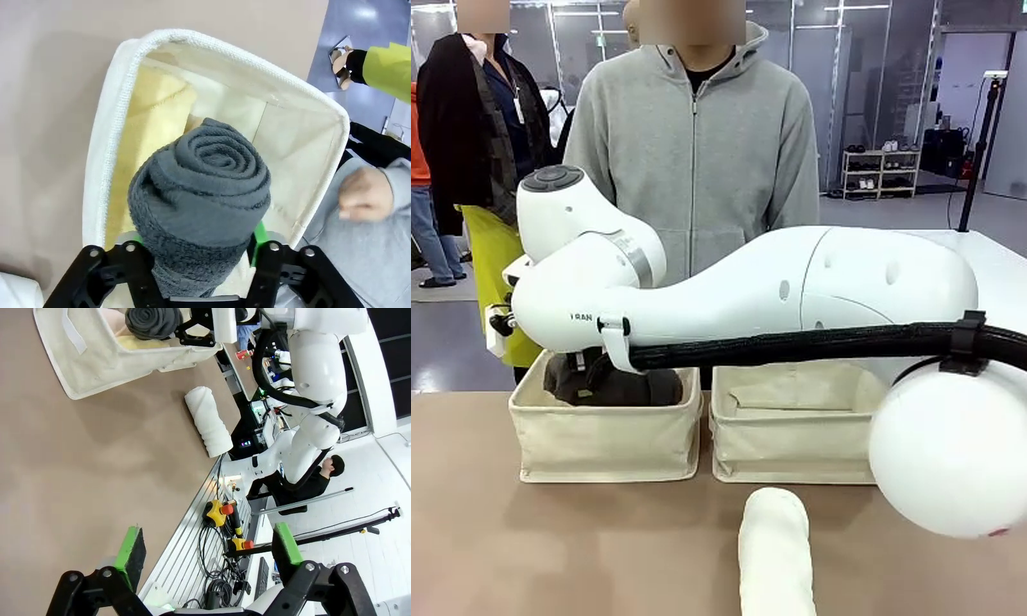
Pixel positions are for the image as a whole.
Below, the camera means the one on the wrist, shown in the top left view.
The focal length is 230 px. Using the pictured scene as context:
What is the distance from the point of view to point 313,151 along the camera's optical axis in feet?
0.807

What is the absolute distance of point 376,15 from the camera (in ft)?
4.575

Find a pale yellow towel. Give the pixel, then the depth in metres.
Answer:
(151, 123), 0.185 metres

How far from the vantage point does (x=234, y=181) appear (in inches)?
4.05

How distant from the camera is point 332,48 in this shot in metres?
1.340

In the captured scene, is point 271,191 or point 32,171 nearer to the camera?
point 32,171

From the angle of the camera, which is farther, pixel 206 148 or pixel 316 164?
pixel 316 164

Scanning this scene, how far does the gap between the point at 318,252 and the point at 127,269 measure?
3.37 inches

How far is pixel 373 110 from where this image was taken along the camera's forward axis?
1807mm

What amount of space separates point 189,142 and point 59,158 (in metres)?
0.200

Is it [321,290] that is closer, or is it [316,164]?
[321,290]

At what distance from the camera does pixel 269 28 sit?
10.94 inches

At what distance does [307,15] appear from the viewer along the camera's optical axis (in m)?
0.293

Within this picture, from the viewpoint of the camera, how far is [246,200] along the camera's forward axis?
10.3 cm

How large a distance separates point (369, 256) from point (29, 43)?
58.6cm

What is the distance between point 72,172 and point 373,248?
0.491m

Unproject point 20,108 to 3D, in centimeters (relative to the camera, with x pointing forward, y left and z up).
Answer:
(19.3, 20.4, 5.5)

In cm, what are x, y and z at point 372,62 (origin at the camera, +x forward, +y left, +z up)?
(108.1, -102.3, 59.2)
